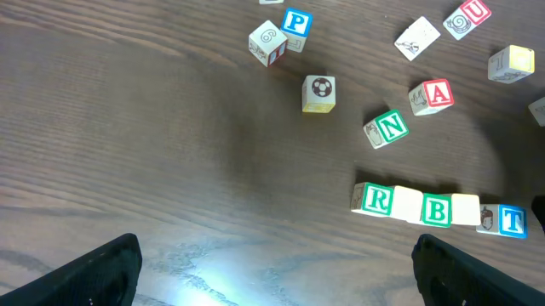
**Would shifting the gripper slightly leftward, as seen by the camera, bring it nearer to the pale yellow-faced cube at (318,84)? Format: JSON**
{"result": "no"}

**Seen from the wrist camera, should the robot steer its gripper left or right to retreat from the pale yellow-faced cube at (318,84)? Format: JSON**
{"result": "left"}

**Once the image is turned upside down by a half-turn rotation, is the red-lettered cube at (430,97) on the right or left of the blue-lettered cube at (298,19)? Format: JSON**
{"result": "left"}

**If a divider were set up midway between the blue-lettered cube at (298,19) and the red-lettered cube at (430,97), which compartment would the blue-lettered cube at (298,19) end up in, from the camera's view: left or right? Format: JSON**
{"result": "left"}

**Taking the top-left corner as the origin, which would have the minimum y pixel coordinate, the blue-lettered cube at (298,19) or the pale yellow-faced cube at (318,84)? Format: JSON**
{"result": "the blue-lettered cube"}

